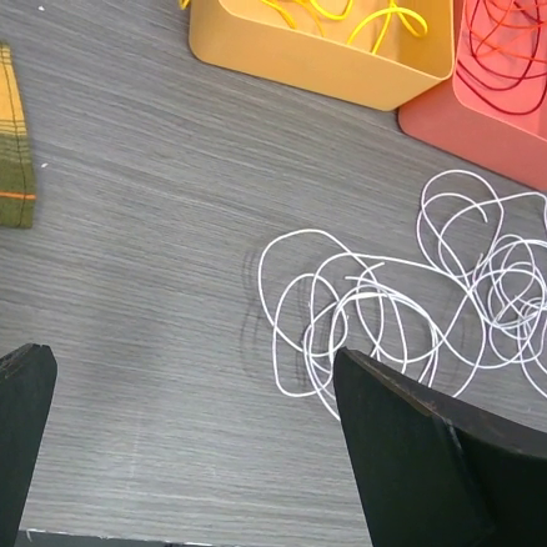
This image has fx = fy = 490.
<question>If the gripper moves 16 centimeters in the direction it points, is it still short of the yellow tray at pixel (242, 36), or not?
[a] No
[b] Yes</question>
<answer>b</answer>
<question>For alignment with the yellow tray, is a rightward move of the end effector required?
[a] Yes
[b] No</question>
<answer>a</answer>
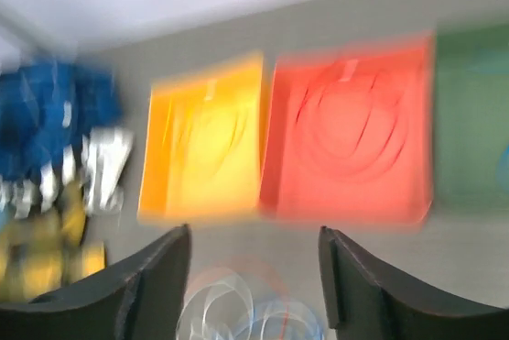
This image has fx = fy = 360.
<question>If the gripper moves 50 centimeters in the direction it points, is it still short of the yellow tray at pixel (207, 116), or not?
[a] Yes
[b] No</question>
<answer>b</answer>
<question>For alignment with the red tray at pixel (347, 153), is a rightward move of the end effector required?
[a] Yes
[b] No</question>
<answer>a</answer>
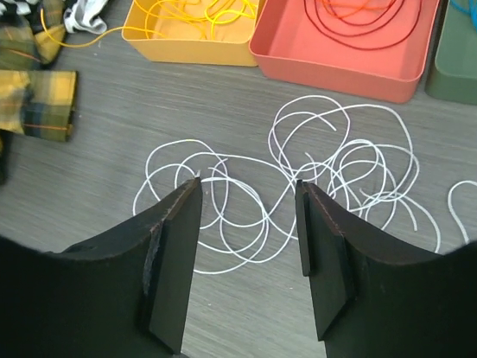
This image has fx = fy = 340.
<question>If the gripper moves 50 centimeters in the direction it points, is it still short of the red tray at pixel (292, 46), or not?
[a] Yes
[b] No</question>
<answer>b</answer>
<question>For alignment with the yellow tray at pixel (182, 46), is a rightward move of the end effector required?
[a] No
[b] Yes</question>
<answer>a</answer>
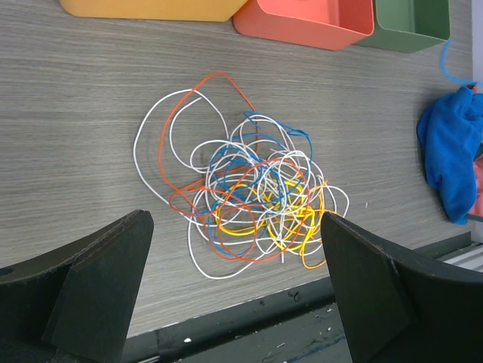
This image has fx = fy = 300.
<question>If the gripper moves 40 centimeters in the direction it points, is it still short of the yellow tray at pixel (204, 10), or not?
[a] Yes
[b] No</question>
<answer>b</answer>
<question>For alignment with the yellow tray, is a rightward move of the end effector required?
[a] Yes
[b] No</question>
<answer>b</answer>
